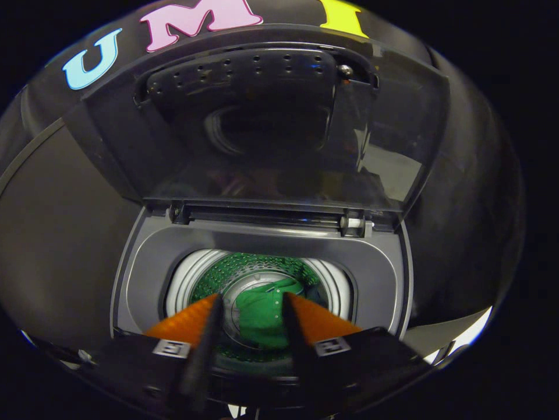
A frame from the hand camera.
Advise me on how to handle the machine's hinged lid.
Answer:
Hold it by its edge and lower it gently, keeping fingers clear of the hinges.
Guess how far the spot at (255, 214) is from the lens.
Answer:
about 23.6 cm
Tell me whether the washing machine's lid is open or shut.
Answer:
Open
Compare the round drum at (194, 273) with the spot at (230, 116): which one is closer to the camera?
Answer:
the spot at (230, 116)
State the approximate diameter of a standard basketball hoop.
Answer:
About 18 inches (46 cm)
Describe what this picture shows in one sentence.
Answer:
A gripper with orange fingers reaches toward the opening of a dark top-loading washing machine, which has green material inside and colorful letters at the top of the view.
Tell me the distance between the camera and the spot at (361, 105).
Answer:
about 11.7 cm
I'd like the distance from the camera to the top-loading washing machine at (151, 262).
Answer:
about 21.4 cm
